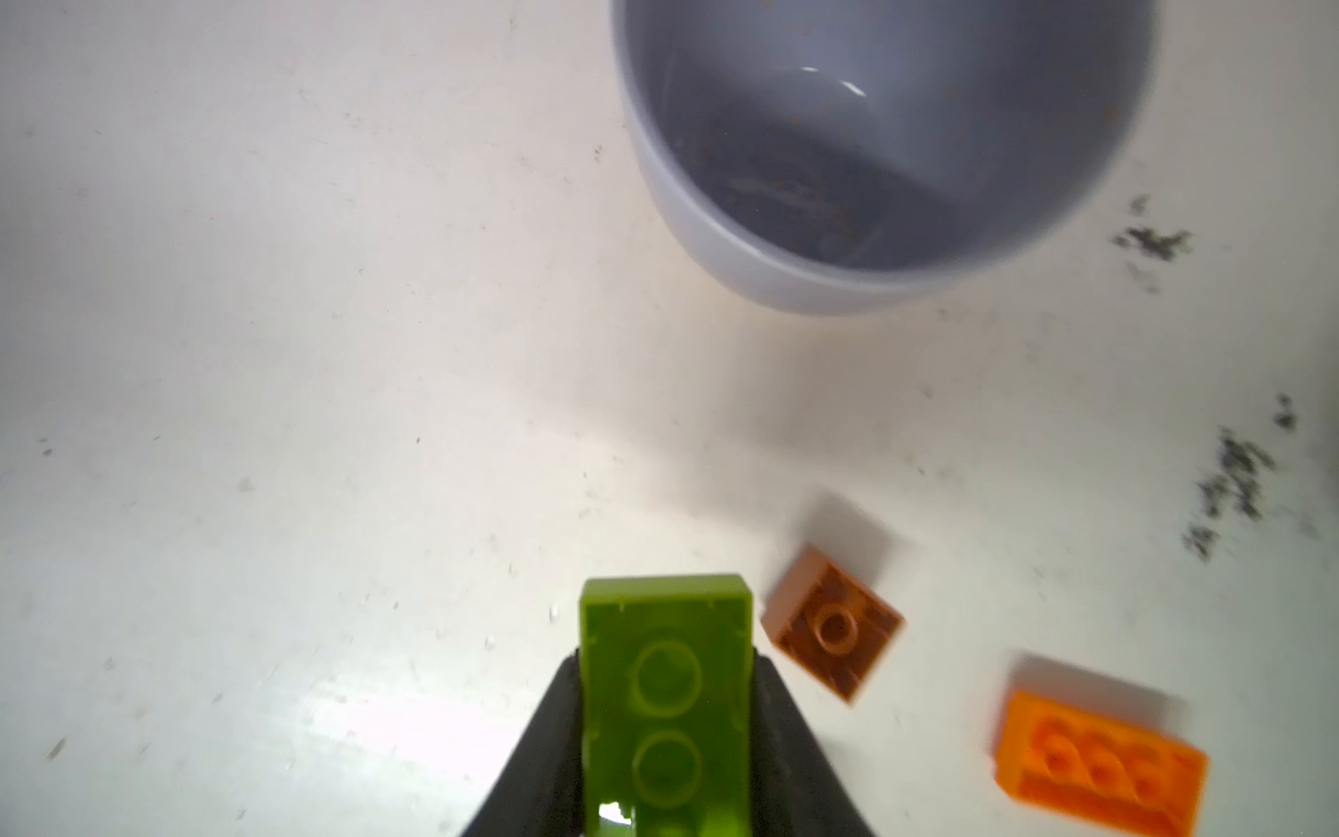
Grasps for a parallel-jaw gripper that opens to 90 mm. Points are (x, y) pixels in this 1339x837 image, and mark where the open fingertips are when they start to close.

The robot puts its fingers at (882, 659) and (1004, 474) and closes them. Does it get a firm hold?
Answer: No

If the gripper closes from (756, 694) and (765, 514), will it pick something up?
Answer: No

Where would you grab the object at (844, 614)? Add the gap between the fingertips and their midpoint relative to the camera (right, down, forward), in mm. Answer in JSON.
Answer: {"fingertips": [[759, 707], [883, 518]], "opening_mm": 76, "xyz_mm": [54, 66, 166]}

